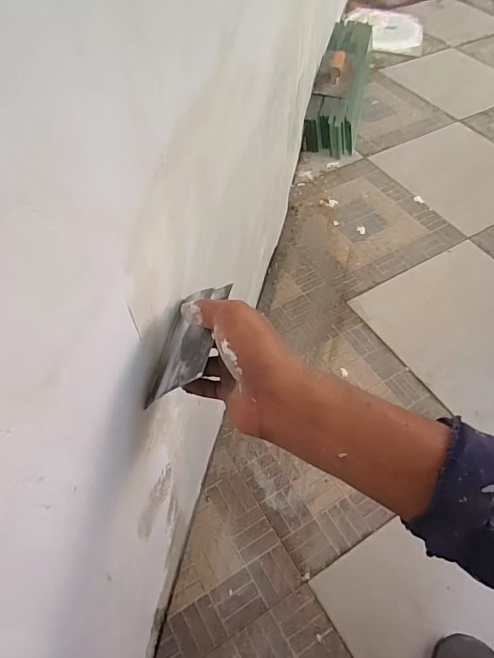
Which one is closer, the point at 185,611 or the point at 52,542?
the point at 52,542

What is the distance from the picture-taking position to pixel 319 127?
124.8 cm

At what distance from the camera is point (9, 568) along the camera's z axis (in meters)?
0.214

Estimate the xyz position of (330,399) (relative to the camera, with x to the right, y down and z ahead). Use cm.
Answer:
(5.2, 4.3, 27.4)

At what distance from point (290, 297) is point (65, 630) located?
76.1 centimetres

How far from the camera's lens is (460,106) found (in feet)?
4.915

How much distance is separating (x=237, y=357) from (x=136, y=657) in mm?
456

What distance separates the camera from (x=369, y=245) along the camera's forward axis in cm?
108.3

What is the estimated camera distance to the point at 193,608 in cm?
65.1

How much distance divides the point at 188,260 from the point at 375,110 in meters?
1.290

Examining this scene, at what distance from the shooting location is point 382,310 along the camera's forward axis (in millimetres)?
976

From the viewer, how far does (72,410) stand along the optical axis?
0.823 ft

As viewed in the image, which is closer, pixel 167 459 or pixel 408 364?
pixel 167 459

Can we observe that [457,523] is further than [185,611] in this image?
No

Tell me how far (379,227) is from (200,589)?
888 millimetres

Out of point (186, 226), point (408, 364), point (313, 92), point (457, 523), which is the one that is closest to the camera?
point (457, 523)

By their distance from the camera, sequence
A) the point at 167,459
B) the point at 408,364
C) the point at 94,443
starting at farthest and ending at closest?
the point at 408,364
the point at 167,459
the point at 94,443

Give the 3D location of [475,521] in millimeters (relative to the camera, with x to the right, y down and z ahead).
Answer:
(124, 105, 242)

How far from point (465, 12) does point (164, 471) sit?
2364mm

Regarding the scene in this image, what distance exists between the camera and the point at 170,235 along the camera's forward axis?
34.9 centimetres

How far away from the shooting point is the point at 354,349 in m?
0.911

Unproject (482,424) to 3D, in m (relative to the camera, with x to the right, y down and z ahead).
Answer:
(0.443, 0.180, 0.839)

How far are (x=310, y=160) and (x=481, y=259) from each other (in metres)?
0.539
